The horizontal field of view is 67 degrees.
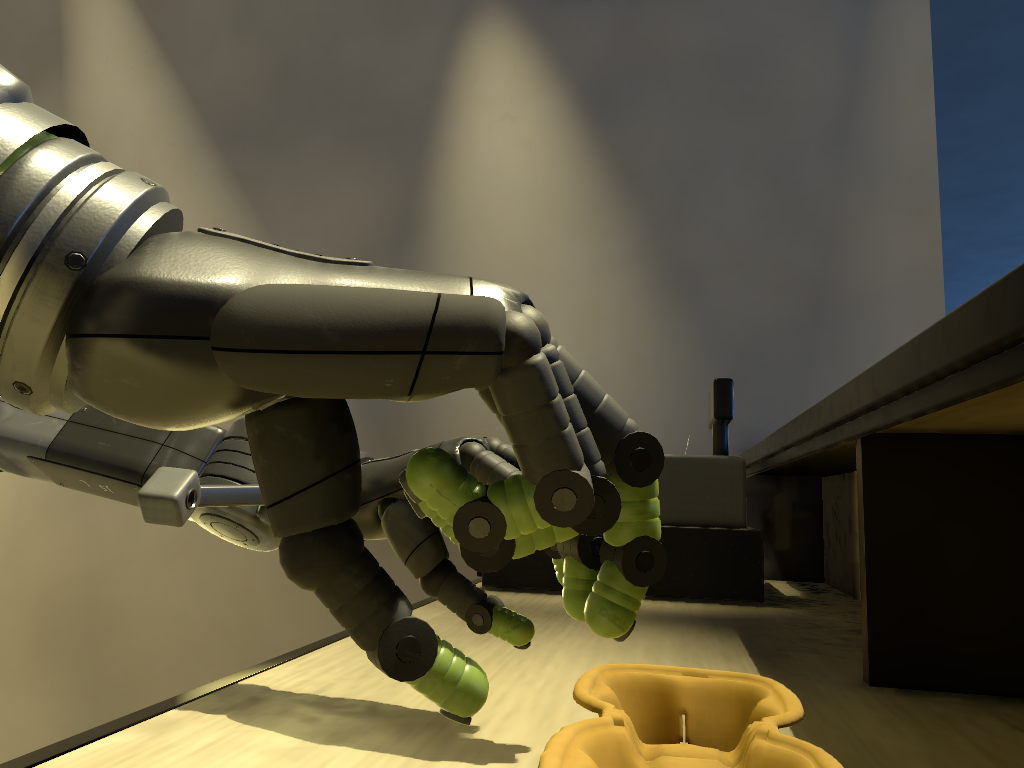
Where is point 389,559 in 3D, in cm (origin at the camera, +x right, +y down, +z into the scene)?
(-24.7, 35.4, 155.9)

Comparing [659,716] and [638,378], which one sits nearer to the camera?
[659,716]

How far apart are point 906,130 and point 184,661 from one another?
70.84 inches

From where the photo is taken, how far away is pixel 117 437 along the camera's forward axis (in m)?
0.523

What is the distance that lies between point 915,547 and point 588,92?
1.290 metres

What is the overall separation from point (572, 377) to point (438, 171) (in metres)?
1.537

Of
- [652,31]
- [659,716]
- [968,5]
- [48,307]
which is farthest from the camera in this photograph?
[968,5]

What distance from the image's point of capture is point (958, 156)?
4120mm

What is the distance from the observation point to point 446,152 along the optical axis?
1673 mm

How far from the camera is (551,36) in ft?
5.467

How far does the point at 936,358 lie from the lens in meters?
0.389

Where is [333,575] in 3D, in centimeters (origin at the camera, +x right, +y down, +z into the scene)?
(-4.6, 5.0, 20.1)

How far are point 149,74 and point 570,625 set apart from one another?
1.719 m

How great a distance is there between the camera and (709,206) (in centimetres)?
154.3

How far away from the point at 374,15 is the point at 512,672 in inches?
63.53

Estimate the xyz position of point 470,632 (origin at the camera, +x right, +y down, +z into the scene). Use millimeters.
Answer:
(-40, 241, 748)

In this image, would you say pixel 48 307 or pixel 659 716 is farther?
pixel 659 716

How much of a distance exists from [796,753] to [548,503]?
0.613ft

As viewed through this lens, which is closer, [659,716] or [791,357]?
[659,716]

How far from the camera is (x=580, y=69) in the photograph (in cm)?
164.2

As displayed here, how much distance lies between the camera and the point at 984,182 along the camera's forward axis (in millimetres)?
4430

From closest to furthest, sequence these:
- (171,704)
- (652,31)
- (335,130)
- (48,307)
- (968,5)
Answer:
(48,307)
(171,704)
(652,31)
(335,130)
(968,5)

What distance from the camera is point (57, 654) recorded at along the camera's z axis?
1669 millimetres
